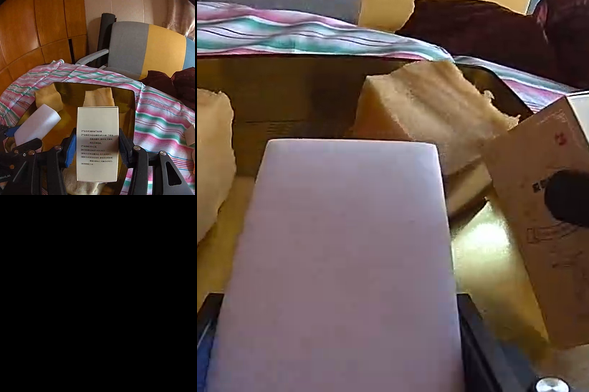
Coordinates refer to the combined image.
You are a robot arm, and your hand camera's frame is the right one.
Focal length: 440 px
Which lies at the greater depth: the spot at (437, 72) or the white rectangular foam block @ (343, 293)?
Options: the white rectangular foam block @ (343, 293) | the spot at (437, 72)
the spot at (437, 72)
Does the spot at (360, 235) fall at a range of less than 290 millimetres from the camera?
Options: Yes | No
Yes
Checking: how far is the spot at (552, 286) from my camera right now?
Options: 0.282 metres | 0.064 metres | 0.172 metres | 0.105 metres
0.172 metres
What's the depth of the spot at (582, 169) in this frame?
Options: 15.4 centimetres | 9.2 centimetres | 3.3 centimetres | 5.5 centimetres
15.4 centimetres
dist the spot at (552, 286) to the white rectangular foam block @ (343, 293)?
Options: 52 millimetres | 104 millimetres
104 millimetres
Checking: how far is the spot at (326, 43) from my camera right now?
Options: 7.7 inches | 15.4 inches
15.4 inches
